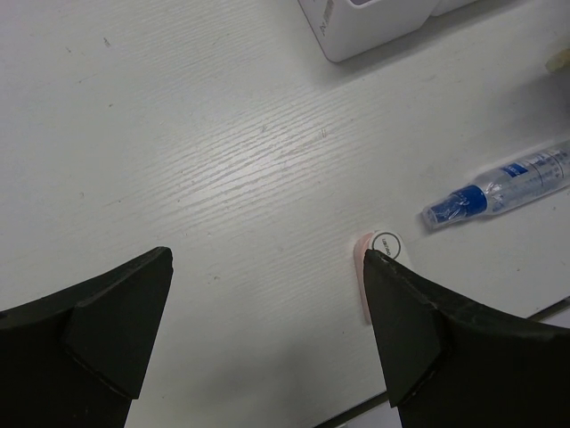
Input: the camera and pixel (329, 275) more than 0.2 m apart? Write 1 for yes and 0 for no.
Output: 1
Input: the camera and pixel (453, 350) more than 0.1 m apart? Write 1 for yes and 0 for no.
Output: 0
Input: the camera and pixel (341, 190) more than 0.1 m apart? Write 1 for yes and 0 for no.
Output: 1
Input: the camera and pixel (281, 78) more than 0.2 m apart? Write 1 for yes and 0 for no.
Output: 1
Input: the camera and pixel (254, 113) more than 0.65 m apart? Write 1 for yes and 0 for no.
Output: 0
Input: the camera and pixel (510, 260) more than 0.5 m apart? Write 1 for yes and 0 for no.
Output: 0
